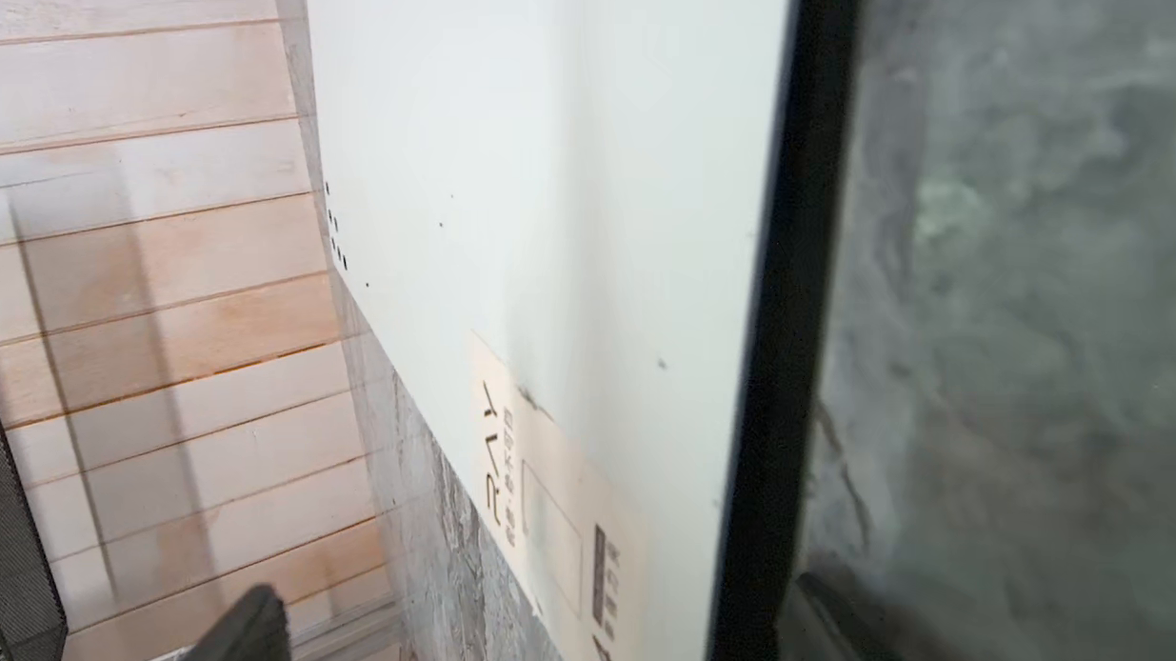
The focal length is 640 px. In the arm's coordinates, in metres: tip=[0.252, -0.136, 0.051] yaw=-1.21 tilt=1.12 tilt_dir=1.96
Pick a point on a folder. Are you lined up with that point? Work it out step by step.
Folder: pixel (528, 56)
Where the gripper would land if it went straight down: (672, 543)
Offset right in the picture ≈ -0.061 m
Offset up in the picture ≈ 0.062 m
Picture right, in the arm's axes = (cos(yaw), sin(yaw)) = (cos(-1.21), sin(-1.21)) = (0.353, -0.936)
Picture up, in the arm's axes = (-sin(yaw), cos(yaw)) = (0.936, 0.353)
Move = offset right · picture right + offset up · picture up = -0.061 · (0.353, -0.936) + 0.062 · (0.936, 0.353) = (0.036, 0.079) m
Target = tip + move = (0.252, -0.136) + (0.036, 0.079) = (0.288, -0.057) m
Length of the move = √(0.036² + 0.079²) = 0.087 m
Lined up (within 0.02 m)? 0.087 ≥ 0.02, so no
